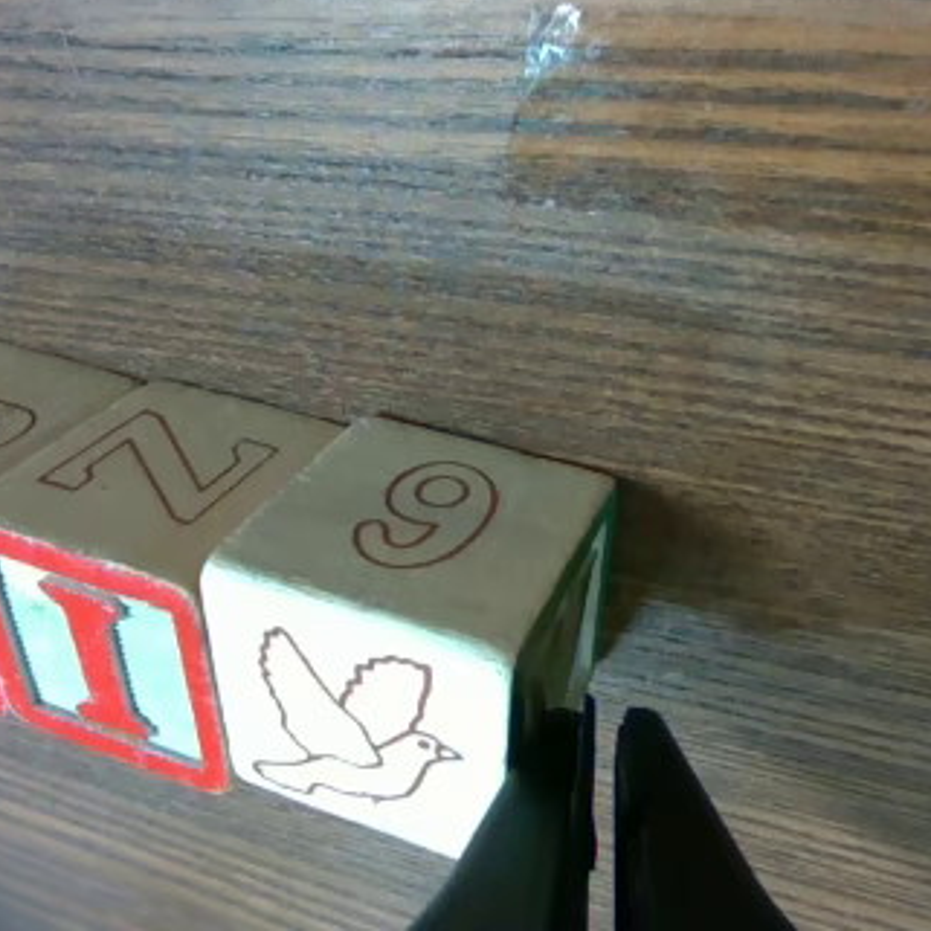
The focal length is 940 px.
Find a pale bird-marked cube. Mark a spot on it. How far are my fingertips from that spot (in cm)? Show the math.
Where the fingertips would meet: pixel (601, 752), depth: about 9.5 cm
Pale bird-marked cube: pixel (401, 587), depth: about 8.1 cm
Ahead = object depth - fingertip depth = 8.1 - 9.5 = -1.4 cm
Right of the fingertips: about -1.7 cm
Down from the fingertips: about -1.9 cm
Straight-line distance = sqrt(ahead^2 + right^2 + down^2) = sqrt((-1.4)^2 + (-1.7)^2 + (-1.9)^2) = 2.9 cm
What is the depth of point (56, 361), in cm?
11.6
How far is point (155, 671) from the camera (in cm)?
9.0
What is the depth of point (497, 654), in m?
0.076
